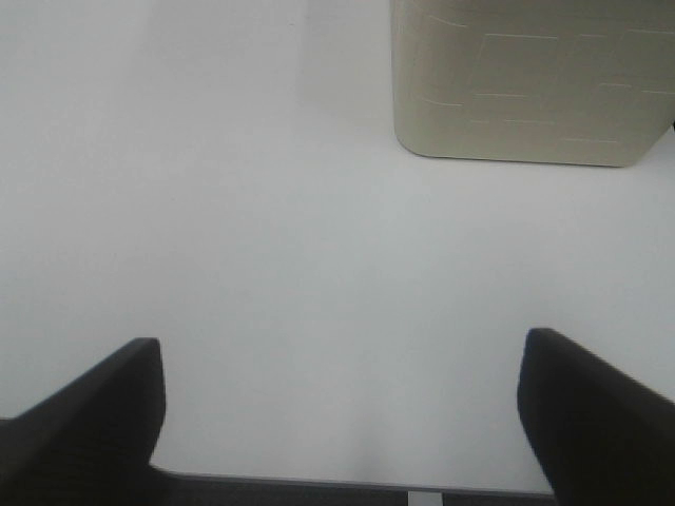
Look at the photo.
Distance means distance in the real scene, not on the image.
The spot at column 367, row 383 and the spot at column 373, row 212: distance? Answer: Around 5.3 in.
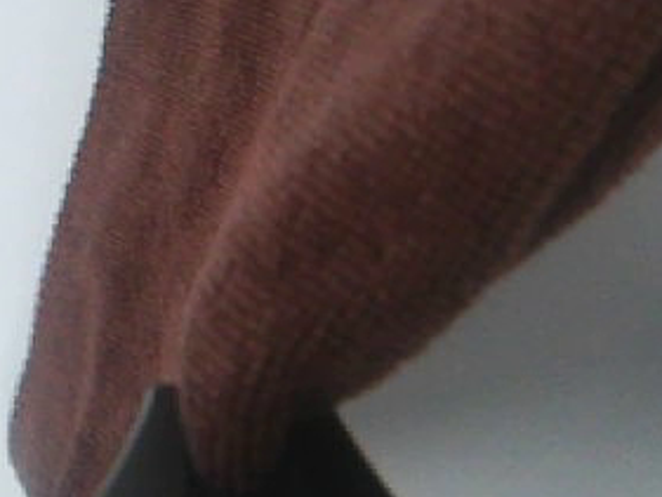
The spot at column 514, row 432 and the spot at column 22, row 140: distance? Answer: Around 4.6 in.
